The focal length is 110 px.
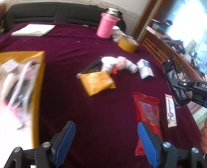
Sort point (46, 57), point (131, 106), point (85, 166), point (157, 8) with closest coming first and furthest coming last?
point (85, 166)
point (131, 106)
point (46, 57)
point (157, 8)

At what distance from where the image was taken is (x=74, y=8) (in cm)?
117.5

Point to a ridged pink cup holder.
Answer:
[106, 27]

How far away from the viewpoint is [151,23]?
1.21m

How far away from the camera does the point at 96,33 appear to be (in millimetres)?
601

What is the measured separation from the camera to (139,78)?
1.265 feet

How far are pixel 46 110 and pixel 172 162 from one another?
0.21 m

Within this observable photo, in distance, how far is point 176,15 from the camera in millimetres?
1056

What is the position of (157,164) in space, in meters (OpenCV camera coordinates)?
(0.037, 0.053, 0.052)

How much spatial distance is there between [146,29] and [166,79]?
1.42m

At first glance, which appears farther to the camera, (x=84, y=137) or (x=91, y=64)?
(x=91, y=64)

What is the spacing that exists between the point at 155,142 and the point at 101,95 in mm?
202

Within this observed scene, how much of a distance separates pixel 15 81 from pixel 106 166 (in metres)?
0.24

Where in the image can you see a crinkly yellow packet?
(96, 83)

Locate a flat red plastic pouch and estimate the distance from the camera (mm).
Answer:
(147, 111), 245 mm

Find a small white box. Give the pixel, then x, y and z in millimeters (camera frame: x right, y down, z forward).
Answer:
(144, 69), at (153, -56, 381)

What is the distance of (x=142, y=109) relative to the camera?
251mm

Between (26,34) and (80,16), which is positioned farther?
(80,16)

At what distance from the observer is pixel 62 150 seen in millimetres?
68

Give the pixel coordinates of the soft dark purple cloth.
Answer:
[87, 117]

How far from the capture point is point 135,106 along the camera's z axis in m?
0.27

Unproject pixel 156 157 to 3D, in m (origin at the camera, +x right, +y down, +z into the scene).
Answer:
(0.038, 0.051, 0.056)
